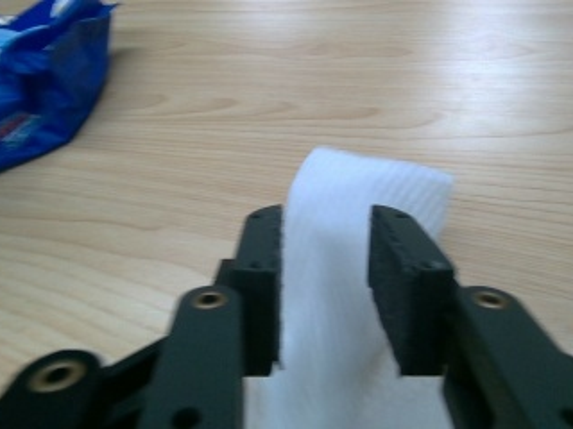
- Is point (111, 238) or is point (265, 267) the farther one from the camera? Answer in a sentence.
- I'd go with point (111, 238).
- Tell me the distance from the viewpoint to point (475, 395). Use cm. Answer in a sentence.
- That's 6.3 centimetres.
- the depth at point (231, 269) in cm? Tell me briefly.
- Close to 7.5 centimetres.
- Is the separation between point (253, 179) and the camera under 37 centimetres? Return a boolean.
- True
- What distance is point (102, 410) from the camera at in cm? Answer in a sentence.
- The camera is 5.7 centimetres from point (102, 410).
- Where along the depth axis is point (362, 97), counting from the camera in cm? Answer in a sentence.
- Its depth is about 21.8 centimetres.
